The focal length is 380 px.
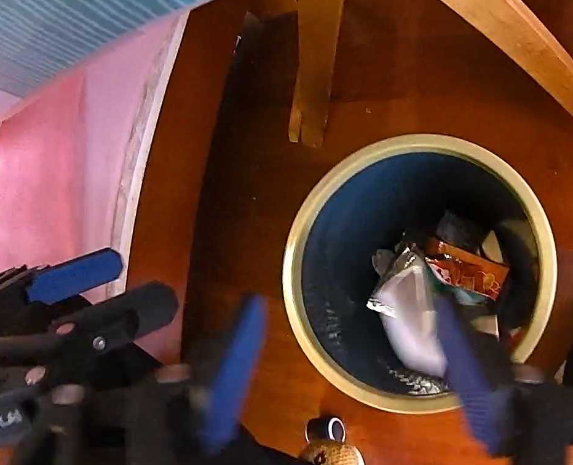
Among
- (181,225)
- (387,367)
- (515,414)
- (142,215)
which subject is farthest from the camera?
(181,225)

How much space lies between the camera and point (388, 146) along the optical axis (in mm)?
314

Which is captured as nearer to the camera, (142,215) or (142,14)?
(142,14)

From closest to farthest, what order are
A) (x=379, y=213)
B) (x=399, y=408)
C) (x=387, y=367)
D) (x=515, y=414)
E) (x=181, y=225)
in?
(x=515, y=414) < (x=399, y=408) < (x=387, y=367) < (x=379, y=213) < (x=181, y=225)

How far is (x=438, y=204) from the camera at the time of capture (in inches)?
17.26

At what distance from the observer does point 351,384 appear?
0.303m

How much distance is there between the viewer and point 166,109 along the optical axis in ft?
1.613

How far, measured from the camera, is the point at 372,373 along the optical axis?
33.6 centimetres

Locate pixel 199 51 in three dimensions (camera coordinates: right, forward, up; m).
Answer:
(-0.142, 0.521, 0.271)

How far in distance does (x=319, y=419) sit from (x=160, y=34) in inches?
24.54

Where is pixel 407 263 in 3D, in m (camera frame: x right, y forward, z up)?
(0.147, 0.442, -0.040)

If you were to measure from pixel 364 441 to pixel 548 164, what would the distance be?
519 mm

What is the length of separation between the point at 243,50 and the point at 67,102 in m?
0.533

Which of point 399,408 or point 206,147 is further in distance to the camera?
point 206,147

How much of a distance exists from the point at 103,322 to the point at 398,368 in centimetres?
33.6

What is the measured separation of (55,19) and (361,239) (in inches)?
16.11

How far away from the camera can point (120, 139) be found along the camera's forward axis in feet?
1.427

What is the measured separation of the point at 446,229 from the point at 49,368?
1.506ft

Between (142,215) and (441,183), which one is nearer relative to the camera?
(441,183)

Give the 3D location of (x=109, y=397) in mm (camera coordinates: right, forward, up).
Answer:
(-46, 81, -42)

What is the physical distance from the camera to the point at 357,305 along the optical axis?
0.443 metres

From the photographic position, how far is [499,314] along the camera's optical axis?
1.367 feet

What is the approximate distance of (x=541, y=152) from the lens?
0.450m
